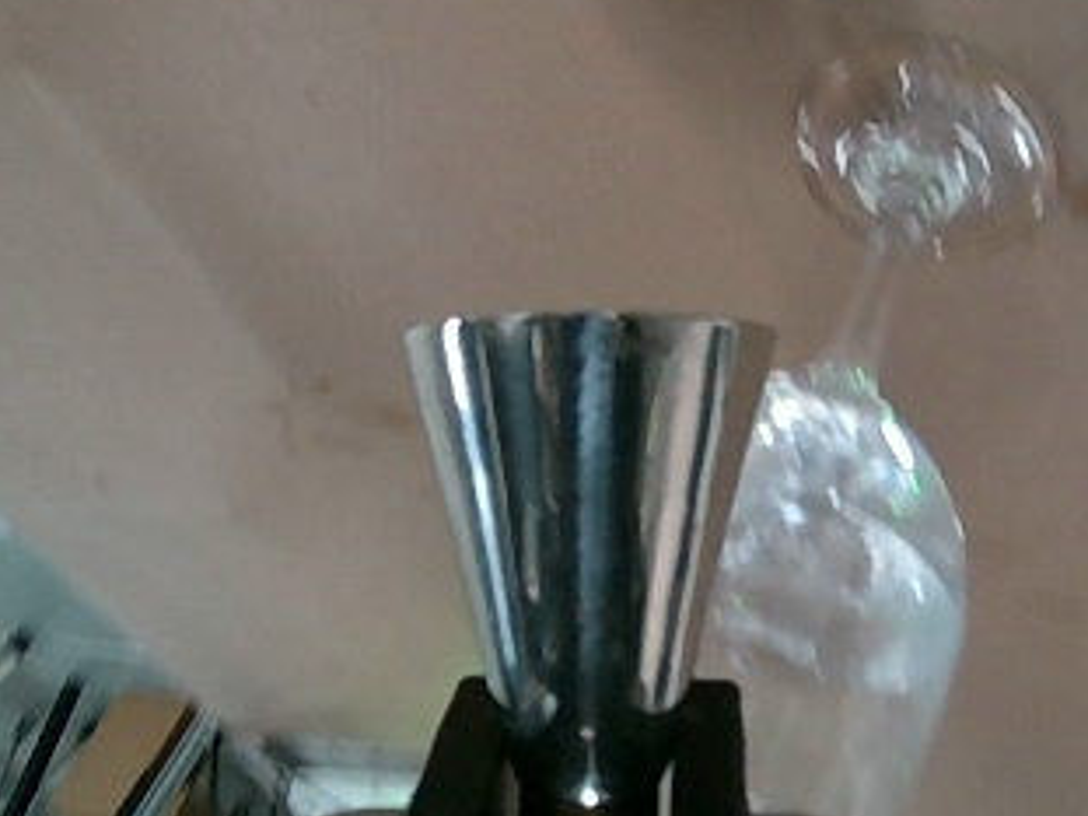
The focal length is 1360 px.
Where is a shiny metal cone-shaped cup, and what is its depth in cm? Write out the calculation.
Location: (585, 432)
Edges: (589, 316), (589, 803)
Span in the image = 803 - 316 = 487 px
True span ~ 5.0 cm
Depth = focal length * true span / span in the image = 1360 * 5.0 / 487 = 14.0 cm
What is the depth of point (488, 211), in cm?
43.6
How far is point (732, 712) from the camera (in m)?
0.15
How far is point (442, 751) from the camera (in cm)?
14.2
